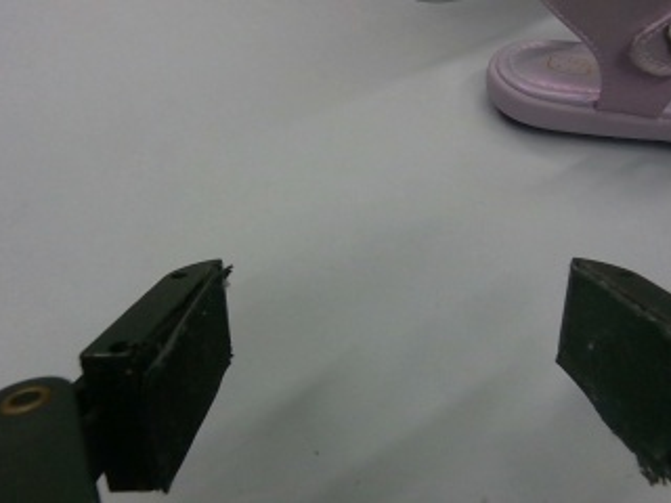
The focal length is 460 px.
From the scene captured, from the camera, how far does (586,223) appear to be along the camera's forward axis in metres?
0.155

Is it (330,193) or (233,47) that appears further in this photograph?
(233,47)

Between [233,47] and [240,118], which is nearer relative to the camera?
[240,118]

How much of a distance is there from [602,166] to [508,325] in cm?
8.4

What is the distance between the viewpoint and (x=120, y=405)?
6.4cm

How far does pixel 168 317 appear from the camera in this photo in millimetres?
74

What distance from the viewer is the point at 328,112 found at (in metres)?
0.203

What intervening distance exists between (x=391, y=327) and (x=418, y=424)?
0.029 meters

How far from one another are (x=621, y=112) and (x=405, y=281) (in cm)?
10.5

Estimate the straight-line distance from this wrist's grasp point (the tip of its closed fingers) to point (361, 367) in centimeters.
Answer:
3.3

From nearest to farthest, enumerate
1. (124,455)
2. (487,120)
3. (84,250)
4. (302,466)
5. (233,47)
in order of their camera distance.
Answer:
(124,455) < (302,466) < (84,250) < (487,120) < (233,47)

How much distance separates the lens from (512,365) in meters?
0.127

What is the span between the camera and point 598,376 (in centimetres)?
8.1

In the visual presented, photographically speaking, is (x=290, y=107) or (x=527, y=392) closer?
(x=527, y=392)

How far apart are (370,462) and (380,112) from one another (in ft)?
0.471

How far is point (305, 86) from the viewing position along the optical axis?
21.6 centimetres

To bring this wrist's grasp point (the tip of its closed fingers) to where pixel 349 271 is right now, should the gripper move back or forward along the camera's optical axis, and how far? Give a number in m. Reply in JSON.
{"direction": "forward", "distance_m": 0.038}

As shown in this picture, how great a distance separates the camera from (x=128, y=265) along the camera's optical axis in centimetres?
16.0

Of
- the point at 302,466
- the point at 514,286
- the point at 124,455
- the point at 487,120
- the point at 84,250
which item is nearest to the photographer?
the point at 124,455

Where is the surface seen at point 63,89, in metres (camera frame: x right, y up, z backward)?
(-0.134, 0.080, -0.231)

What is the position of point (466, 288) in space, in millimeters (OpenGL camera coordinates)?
(42, -12, -143)

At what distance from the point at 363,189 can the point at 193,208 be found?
0.211 feet

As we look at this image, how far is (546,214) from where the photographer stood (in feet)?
0.520

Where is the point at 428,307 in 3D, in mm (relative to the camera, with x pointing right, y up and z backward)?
(29, -17, -140)

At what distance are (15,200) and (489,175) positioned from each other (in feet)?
0.607

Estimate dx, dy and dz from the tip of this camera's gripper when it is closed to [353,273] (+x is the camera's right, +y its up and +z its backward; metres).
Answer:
(-0.010, 0.000, -0.038)

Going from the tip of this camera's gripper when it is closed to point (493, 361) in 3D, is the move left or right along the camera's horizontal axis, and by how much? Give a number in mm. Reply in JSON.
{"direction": "right", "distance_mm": 29}
